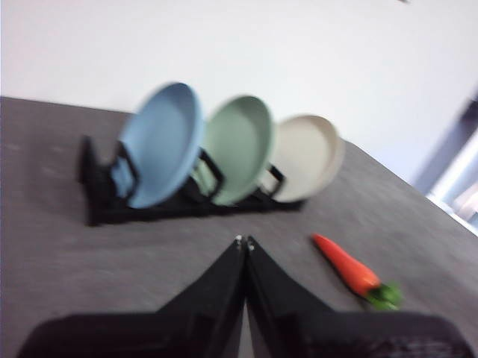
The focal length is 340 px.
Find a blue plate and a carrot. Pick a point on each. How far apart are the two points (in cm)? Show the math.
Blue plate: at (161, 137), depth ≈ 53.6 cm
Carrot: at (357, 276), depth ≈ 53.5 cm
Gap in the image plane ≈ 37.8 cm
Depth gap = 53.6 − 53.5 = 0.1 cm
Straight-line distance = √(gap in the image plane² + depth gap²) = √(37.8² + 0.1²) = 37.8 cm
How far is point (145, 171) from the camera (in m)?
0.53
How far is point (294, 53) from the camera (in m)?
0.96
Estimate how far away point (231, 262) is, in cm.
10.6
